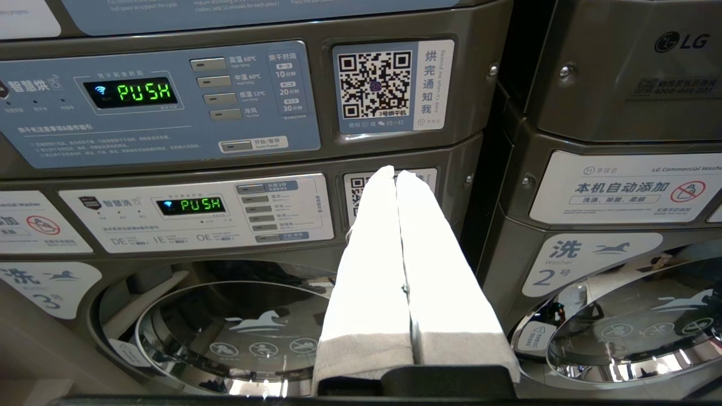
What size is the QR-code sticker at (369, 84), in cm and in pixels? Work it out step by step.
Actual size ≈ 6.1 cm
Edges: (340, 86), (411, 83)
Apparent size = √((411 − 340)² + (86 − 83)²) = 71 px
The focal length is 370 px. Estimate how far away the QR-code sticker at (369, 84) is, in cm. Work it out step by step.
Depth = focal length × actual size / apparent size = 370 × 6.1 / 71 = 31.8 cm
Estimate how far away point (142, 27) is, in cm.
26.8
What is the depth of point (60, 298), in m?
0.550
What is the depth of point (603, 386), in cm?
80.9
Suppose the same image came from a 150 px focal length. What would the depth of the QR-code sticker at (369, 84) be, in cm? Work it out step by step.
Depth = focal length × actual size / apparent size = 150 × 6.1 / 71 = 12.9 cm
